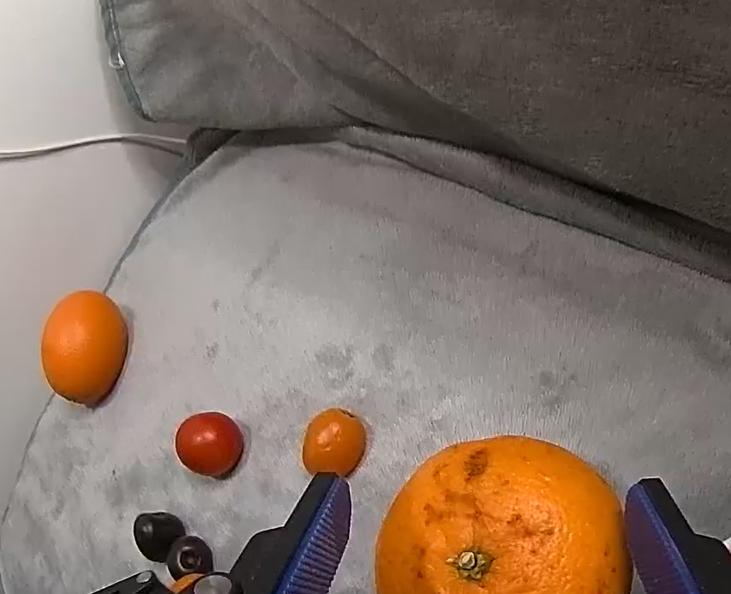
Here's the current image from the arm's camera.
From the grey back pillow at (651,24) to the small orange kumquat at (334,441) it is 170 mm.
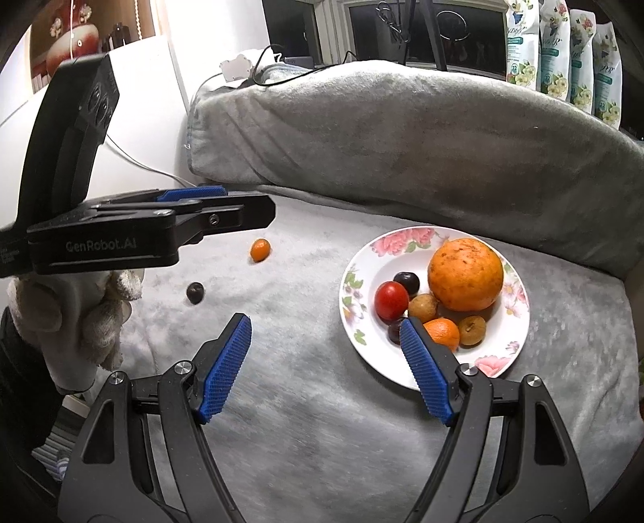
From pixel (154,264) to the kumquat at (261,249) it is 226 mm.
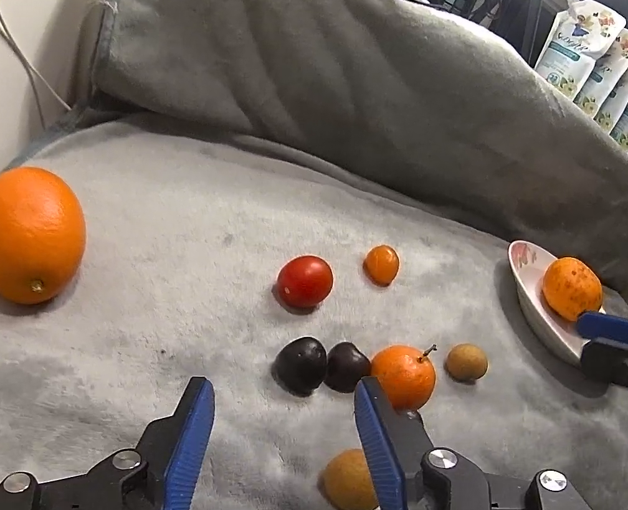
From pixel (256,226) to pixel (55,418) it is 183 mm.
